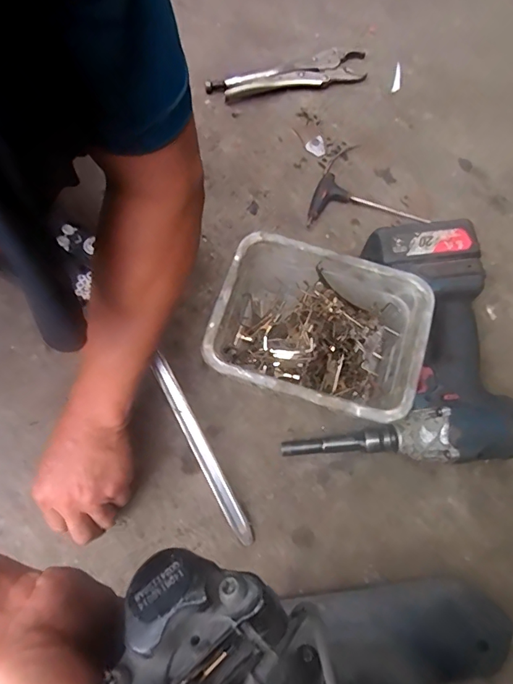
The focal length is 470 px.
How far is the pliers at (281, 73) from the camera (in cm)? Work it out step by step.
Edges: (204, 82), (363, 59)
Real size across the view: about 22.3 cm
Size in pixels = sqrt((363 - 204)^2 + (82 - 59)^2) = 161 px
Distance from the camera = focal length * real size / size in pixels = 470 * 22.3 / 161 = 65.1 cm
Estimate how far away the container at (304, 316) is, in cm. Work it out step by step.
Edges: (216, 300), (423, 362)
Real size across the view: about 22.0 cm
Size in pixels = sqrt((423 - 216)^2 + (362 - 300)^2) = 216 px
Distance from the camera = focal length * real size / size in pixels = 470 * 22.0 / 216 = 47.9 cm
